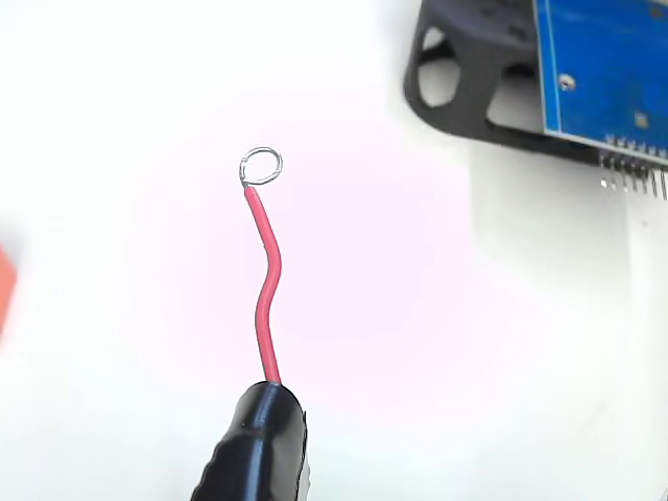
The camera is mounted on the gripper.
- Tell which is farther away: pixel (510, 172) or pixel (100, 390).
- Pixel (510, 172)
- Are the camera and pixel (436, 310) less than 0.2 m apart? Return a boolean.
- False
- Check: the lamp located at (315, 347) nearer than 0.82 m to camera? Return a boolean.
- Can't see any lamp
- Depth reading at the white desk located at (126, 125)? No need to be exact.
- Roughly 0.38 m
